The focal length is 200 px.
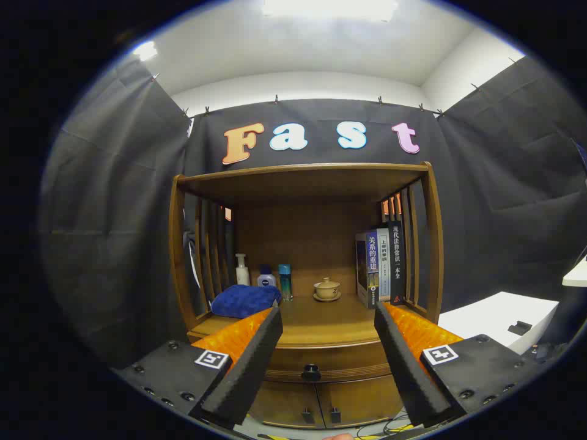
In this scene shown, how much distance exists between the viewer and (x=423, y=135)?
1.151 m

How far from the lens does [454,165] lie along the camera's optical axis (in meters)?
1.087

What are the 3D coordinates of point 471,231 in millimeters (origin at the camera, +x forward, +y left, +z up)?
(956, -1236, -95)

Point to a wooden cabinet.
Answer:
(429,244)

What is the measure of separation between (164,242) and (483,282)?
7.498 feet

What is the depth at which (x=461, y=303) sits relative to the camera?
2.938 feet

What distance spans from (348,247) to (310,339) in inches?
16.84

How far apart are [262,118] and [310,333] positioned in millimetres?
1543

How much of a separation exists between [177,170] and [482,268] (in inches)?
95.07

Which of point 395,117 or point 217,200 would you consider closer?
point 217,200

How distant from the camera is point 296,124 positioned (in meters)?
1.263

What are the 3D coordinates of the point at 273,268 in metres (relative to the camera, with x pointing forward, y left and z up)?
(0.744, 0.082, -0.214)

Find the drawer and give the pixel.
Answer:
(328, 360)

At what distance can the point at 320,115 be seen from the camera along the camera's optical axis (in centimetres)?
126.3

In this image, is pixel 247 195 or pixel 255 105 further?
pixel 255 105

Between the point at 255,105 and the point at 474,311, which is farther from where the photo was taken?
the point at 255,105

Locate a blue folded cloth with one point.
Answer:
[244,300]

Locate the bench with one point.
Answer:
(328, 323)

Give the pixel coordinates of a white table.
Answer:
(497, 318)

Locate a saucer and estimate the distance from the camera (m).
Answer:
(331,299), 0.649 m

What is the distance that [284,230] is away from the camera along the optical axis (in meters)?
0.758

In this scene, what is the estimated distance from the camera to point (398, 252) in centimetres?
48.4

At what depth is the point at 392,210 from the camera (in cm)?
62.1
